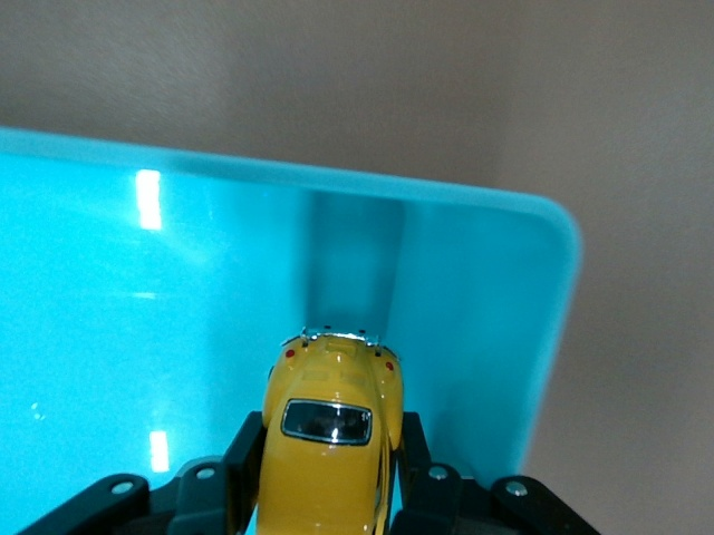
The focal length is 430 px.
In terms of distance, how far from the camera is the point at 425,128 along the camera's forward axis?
0.564 feet

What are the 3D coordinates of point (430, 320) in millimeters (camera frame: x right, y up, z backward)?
(30, -20, -184)

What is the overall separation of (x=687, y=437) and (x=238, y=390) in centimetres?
25.9

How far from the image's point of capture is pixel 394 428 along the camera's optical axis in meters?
0.133

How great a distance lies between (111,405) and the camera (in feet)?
0.589

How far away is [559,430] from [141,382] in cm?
21.0

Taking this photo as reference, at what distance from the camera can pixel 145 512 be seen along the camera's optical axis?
0.347 feet

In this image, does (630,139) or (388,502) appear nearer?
(388,502)

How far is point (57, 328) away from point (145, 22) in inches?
4.63

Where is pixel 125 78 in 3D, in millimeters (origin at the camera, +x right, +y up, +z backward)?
(-81, 67, -148)

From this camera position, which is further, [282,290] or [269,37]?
[282,290]

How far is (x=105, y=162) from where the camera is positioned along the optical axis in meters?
0.138

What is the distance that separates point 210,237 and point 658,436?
0.267 m

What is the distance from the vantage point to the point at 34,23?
0.456ft

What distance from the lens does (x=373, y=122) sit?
167mm

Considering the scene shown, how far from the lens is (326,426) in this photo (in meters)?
0.119

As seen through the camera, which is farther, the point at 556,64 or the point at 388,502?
the point at 556,64
